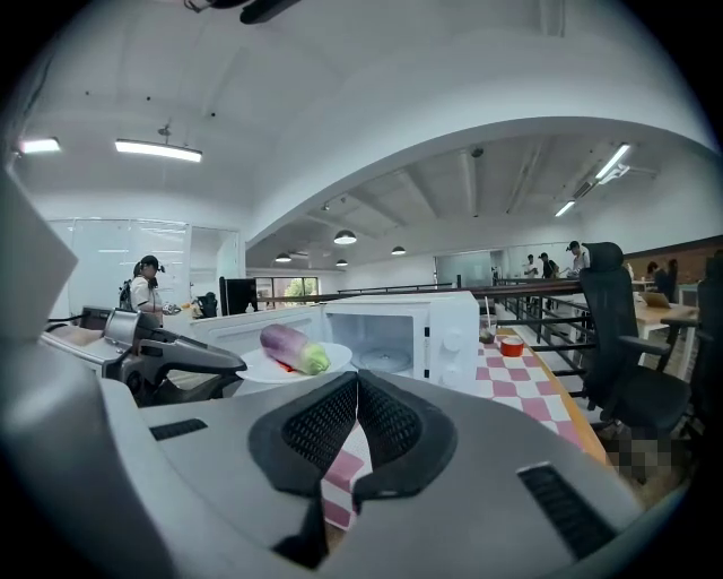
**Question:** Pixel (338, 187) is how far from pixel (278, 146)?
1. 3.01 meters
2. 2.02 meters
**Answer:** 2

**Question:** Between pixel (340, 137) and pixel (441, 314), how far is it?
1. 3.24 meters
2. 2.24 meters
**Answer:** 2

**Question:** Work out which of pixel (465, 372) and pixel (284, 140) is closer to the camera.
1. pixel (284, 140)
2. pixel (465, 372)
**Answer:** 2

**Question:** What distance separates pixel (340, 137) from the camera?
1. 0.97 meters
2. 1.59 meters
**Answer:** 2

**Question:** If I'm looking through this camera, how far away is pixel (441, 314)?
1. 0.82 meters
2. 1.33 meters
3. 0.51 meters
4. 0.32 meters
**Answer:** 4

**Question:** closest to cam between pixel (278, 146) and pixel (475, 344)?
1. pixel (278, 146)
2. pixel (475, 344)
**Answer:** 2

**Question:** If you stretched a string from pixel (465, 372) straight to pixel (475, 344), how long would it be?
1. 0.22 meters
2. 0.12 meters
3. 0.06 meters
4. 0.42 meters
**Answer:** 3

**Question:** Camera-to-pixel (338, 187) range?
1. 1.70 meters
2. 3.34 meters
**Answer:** 1

